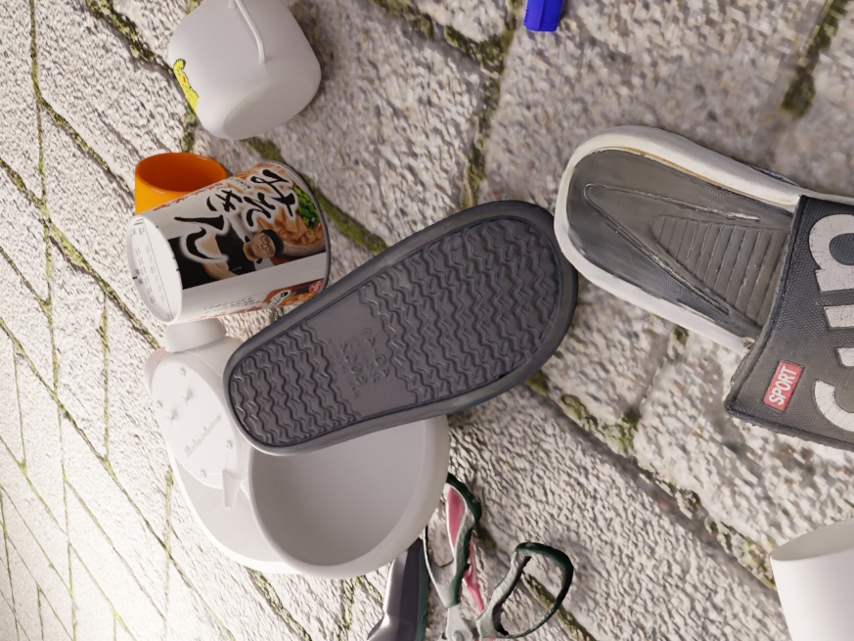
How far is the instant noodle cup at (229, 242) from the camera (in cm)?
71.2
